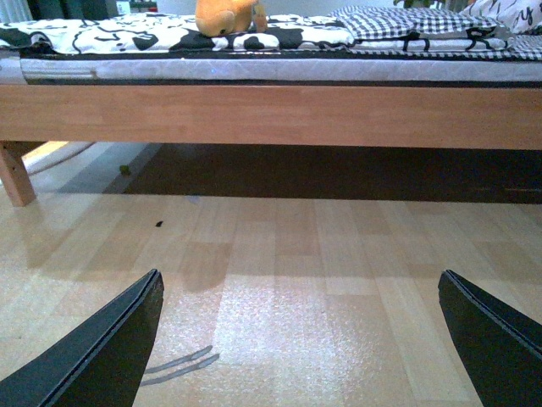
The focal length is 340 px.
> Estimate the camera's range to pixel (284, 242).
Looks like 1.006 m.
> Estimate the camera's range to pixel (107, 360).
Looks like 0.073 m.
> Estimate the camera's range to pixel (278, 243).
Looks like 0.999 m.
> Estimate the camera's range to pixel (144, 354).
Looks like 0.091 m.
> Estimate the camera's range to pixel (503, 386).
Looks like 0.078 m.
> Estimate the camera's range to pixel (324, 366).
Looks like 0.663 m.
